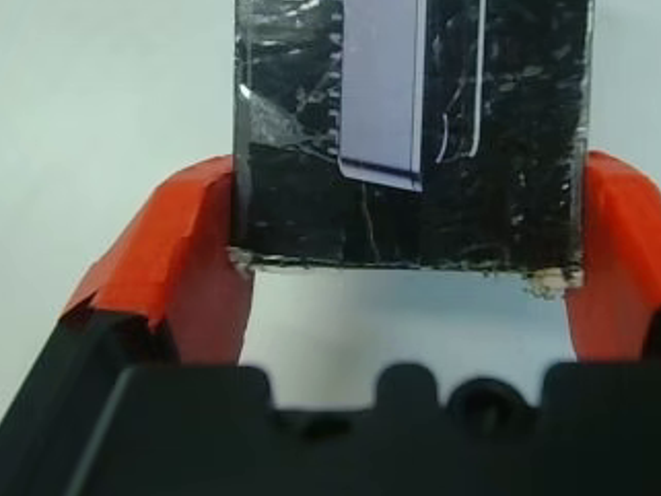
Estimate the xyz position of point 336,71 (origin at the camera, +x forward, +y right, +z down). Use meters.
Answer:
(0.106, 0.001, -0.031)

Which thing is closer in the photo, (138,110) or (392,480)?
(392,480)

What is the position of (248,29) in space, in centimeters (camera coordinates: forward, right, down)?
(10.8, -1.4, -3.8)

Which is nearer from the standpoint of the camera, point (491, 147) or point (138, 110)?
point (491, 147)

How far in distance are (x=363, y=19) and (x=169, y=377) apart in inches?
2.77

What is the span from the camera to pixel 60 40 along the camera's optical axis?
0.679 ft

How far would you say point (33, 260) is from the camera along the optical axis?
0.175 metres

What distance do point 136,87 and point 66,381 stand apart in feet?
0.481

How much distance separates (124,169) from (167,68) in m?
0.040

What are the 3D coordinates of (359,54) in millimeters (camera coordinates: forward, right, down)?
(106, 5, -33)

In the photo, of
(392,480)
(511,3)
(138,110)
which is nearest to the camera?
(392,480)

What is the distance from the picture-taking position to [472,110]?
10.4 centimetres

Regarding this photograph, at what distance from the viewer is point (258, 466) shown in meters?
0.053

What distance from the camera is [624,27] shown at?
225mm

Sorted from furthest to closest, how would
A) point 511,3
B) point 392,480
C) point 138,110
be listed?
point 138,110, point 511,3, point 392,480

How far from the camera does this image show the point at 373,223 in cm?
10.7

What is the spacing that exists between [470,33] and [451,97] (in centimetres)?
1.1

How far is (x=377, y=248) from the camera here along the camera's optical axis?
4.21 inches

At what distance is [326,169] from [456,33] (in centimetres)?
3.2

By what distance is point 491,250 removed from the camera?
10.4 centimetres

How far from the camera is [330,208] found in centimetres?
10.8
